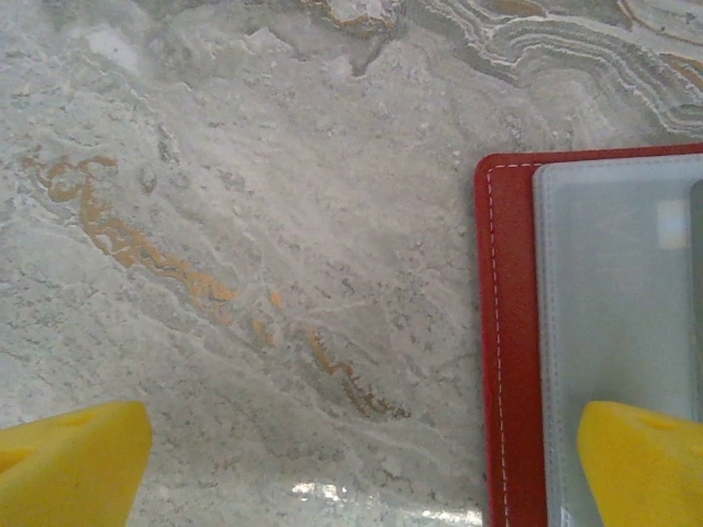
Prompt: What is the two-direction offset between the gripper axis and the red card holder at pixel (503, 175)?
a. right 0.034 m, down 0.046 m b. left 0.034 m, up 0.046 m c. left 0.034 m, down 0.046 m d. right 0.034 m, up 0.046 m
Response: d

